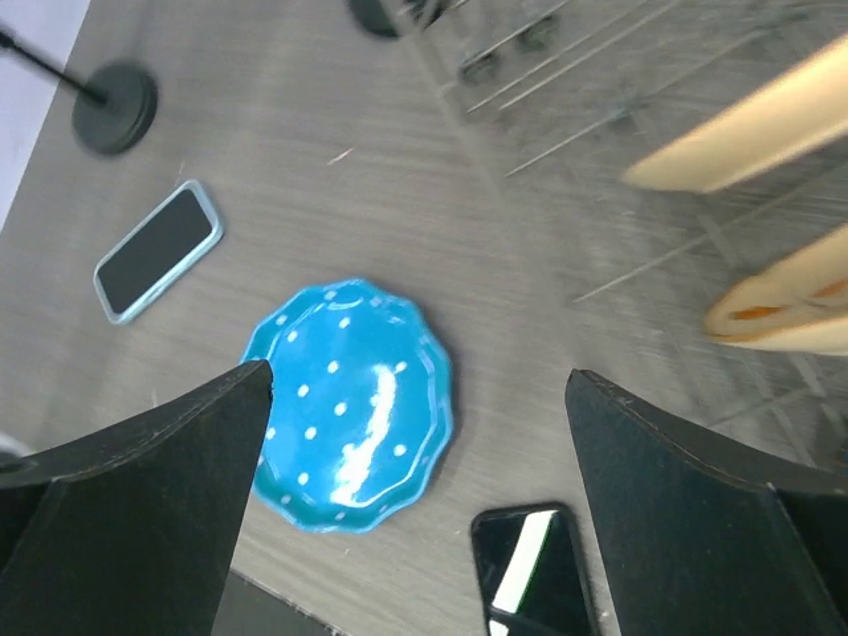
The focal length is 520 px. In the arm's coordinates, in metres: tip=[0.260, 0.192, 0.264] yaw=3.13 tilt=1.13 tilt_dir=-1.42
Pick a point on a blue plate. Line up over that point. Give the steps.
Blue plate: at (361, 423)
Going straight down, the gripper lands at: (535, 414)
Offset right in the picture ≈ -0.135 m
Offset up in the picture ≈ -0.007 m
Picture right, in the arm's axes = (cos(yaw), sin(yaw)) = (cos(3.13), sin(3.13)) = (-1.000, 0.012)
Picture up, in the arm's axes = (-sin(yaw), cos(yaw)) = (-0.012, -1.000)
Move = offset right × picture right + offset up × picture up = -0.135 × (-1.000, 0.012) + (-0.007) × (-0.012, -1.000) = (0.135, 0.005) m
New position = tip + move = (0.260, 0.192) + (0.135, 0.005) = (0.395, 0.197) m
Distance to move = √(0.135² + 0.005²) = 0.135 m
Lined up already (within 0.02 m)? 0.135 ≥ 0.02, so no
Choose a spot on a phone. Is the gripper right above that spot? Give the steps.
Phone: at (183, 228)
Going straight down, the gripper lands at: (535, 414)
Offset right in the picture ≈ -0.330 m
Offset up in the picture ≈ 0.181 m
Picture right, in the arm's axes = (cos(yaw), sin(yaw)) = (cos(3.13), sin(3.13)) = (-1.000, 0.012)
Picture up, in the arm's axes = (-sin(yaw), cos(yaw)) = (-0.012, -1.000)
Move = offset right × picture right + offset up × picture up = -0.330 × (-1.000, 0.012) + 0.181 × (-0.012, -1.000) = (0.328, -0.185) m
New position = tip + move = (0.260, 0.192) + (0.328, -0.185) = (0.588, 0.007) m
Distance to move = √(0.328² + (-0.185)²) = 0.377 m
Lined up (within 0.02 m)? 0.377 ≥ 0.02, so no
